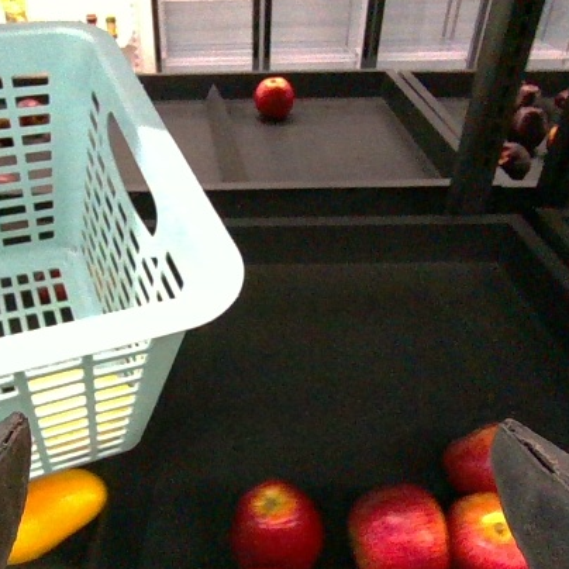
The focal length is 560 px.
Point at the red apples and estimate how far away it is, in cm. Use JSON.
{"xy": [396, 530], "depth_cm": 42.0}
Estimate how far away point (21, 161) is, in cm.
43.3
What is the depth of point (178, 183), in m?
0.28
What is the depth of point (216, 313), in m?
0.23
